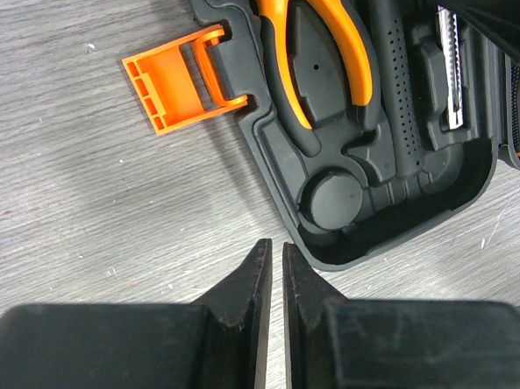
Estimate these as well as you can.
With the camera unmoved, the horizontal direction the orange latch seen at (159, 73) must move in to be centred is right.
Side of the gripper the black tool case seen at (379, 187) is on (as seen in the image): right
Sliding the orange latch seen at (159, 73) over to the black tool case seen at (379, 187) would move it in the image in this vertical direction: down.
